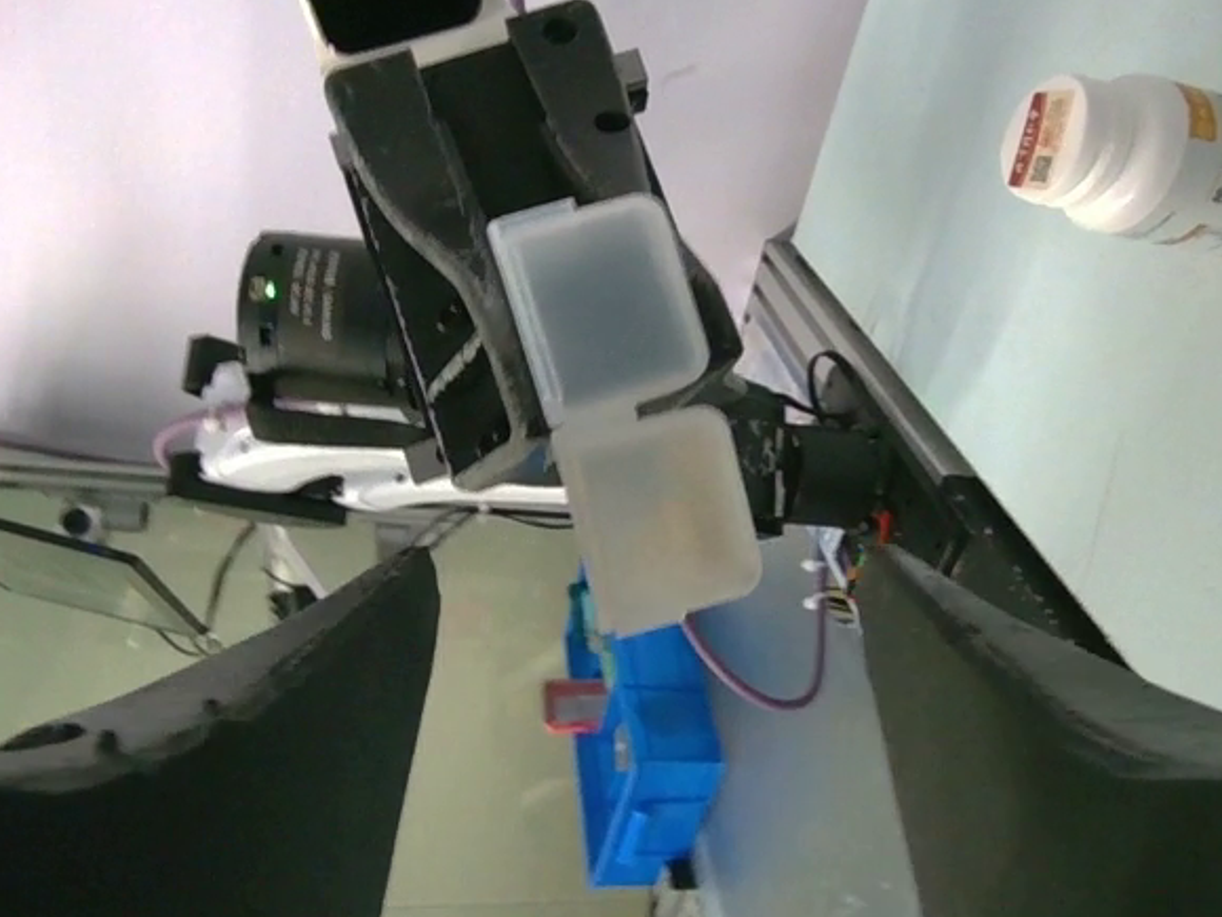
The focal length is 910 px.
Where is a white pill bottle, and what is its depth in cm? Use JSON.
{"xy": [1174, 165], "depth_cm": 27.5}
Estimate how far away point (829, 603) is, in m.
0.626
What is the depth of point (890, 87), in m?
0.618
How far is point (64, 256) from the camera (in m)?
0.721
